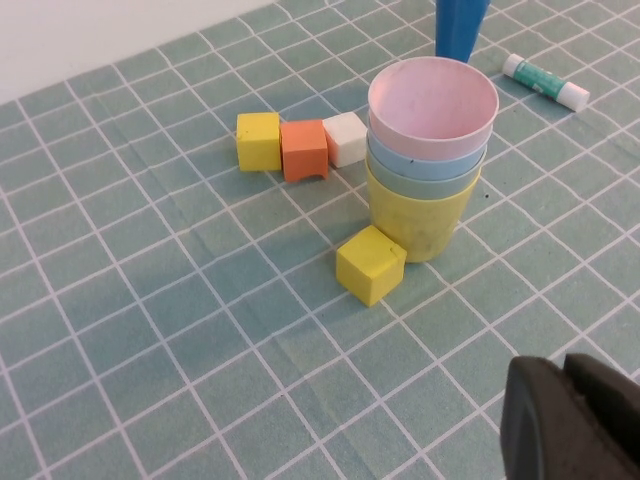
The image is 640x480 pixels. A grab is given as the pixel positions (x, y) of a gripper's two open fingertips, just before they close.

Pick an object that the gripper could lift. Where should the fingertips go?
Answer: [[365, 109], [500, 146]]

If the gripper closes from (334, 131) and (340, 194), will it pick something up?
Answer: No

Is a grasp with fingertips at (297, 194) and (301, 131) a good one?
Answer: Yes

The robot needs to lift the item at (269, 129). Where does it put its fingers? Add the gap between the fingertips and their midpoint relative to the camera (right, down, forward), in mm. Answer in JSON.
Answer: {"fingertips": [[231, 167], [332, 154]], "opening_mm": 89, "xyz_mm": [-34, -76, 532]}

